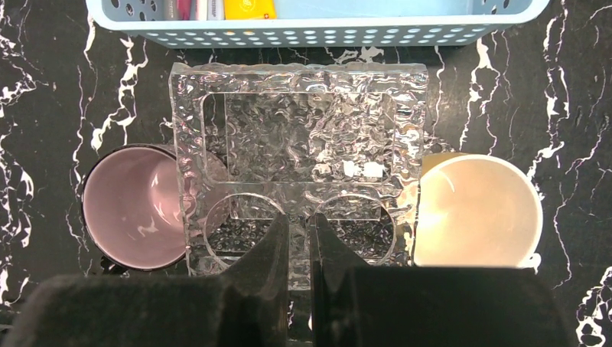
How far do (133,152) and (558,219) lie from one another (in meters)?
0.354

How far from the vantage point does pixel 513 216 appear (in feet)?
0.656

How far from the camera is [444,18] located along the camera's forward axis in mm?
205

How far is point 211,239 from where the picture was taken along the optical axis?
0.144 metres

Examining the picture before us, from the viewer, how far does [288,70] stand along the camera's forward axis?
0.126 meters

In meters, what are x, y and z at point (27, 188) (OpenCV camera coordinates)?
(-0.279, 0.015, 0.329)

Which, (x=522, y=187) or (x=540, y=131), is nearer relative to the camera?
(x=522, y=187)

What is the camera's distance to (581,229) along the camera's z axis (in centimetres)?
29.1

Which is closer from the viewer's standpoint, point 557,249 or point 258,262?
point 258,262

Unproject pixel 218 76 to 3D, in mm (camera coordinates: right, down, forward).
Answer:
(-33, -37, 125)

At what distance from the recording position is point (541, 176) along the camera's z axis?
0.289 m

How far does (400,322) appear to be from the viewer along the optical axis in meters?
0.031

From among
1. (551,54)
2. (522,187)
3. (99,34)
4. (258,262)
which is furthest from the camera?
(99,34)

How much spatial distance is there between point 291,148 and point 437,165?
0.325 feet

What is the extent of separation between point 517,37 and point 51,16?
421 millimetres

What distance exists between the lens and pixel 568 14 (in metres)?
0.275

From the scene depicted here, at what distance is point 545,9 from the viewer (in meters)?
0.276

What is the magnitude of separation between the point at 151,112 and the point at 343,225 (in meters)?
0.248

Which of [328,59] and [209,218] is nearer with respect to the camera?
[209,218]

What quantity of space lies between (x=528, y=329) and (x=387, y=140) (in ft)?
0.344

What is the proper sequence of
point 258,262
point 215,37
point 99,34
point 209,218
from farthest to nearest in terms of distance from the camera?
point 99,34 → point 215,37 → point 209,218 → point 258,262

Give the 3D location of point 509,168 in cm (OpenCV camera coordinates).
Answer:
(11.6, -0.3, 18.7)

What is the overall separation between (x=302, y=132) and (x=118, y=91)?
0.848 ft
